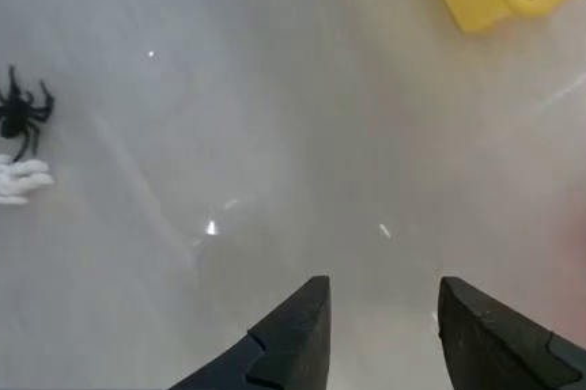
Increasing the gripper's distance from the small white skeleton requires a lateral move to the right.
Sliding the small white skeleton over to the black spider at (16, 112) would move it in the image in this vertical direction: up.
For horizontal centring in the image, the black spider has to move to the right.
